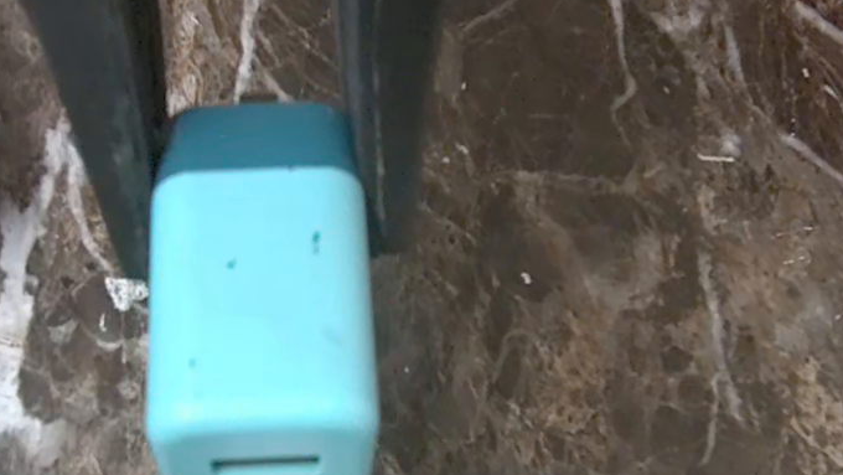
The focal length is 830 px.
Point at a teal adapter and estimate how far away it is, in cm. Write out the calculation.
Pixel: (265, 340)
Edges: (150, 334), (371, 320)
Size in the image = √((371 − 150)² + (334 − 320)²) = 221 px
Actual size ≈ 2.4 cm
Depth = focal length × actual size / size in the image = 830 × 2.4 / 221 = 9.0 cm
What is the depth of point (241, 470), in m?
0.09
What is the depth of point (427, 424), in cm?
21.3
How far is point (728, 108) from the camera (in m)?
0.27
